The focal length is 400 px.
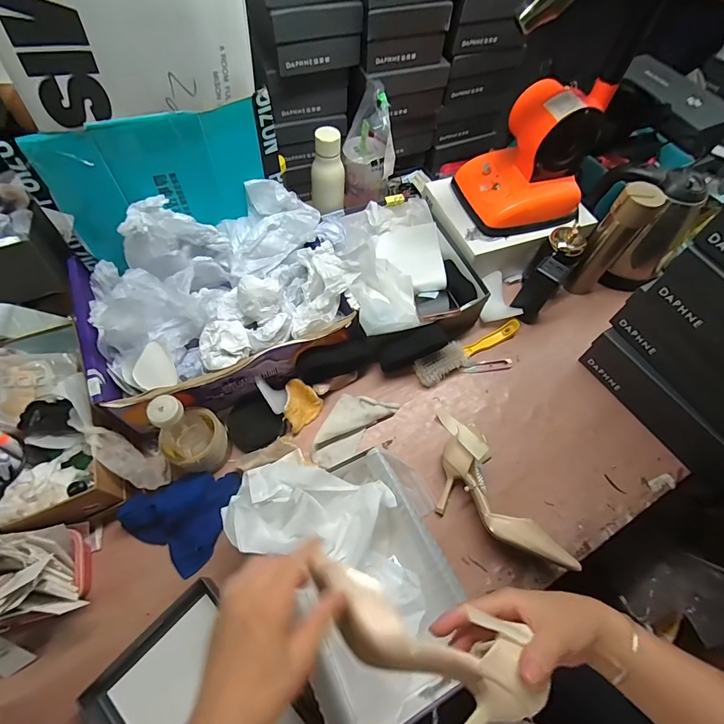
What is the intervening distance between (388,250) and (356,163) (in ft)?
0.601

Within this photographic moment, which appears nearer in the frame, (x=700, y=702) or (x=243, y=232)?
(x=700, y=702)

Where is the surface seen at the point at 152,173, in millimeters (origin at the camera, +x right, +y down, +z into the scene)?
(-315, -283, 600)

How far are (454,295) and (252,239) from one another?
0.390 meters

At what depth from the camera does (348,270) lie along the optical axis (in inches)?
25.86

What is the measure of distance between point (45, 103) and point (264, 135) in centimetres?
27.5

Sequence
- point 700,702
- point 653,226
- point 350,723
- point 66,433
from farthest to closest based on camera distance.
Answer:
1. point 653,226
2. point 66,433
3. point 350,723
4. point 700,702

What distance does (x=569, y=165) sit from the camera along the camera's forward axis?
762mm

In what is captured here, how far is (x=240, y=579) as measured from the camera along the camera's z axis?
1.070 feet

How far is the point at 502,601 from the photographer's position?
370mm

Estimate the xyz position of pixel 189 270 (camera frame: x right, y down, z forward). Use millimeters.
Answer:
(-278, -147, 642)

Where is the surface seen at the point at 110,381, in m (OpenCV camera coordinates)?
(-0.375, 0.029, 0.596)

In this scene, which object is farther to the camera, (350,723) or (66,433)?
(66,433)

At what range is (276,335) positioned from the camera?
0.601 metres

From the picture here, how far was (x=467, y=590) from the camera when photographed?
1.932ft

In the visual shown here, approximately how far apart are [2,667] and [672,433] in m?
1.043

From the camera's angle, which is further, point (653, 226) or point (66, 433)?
point (653, 226)

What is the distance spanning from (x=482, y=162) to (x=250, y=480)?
0.706m

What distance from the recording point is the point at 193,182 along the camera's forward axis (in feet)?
2.083

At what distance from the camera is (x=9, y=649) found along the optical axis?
505 millimetres

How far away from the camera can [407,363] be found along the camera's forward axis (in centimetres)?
74.7

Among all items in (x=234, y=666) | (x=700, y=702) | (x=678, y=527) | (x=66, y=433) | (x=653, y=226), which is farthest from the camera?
(x=678, y=527)

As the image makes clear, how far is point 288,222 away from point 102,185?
274 millimetres
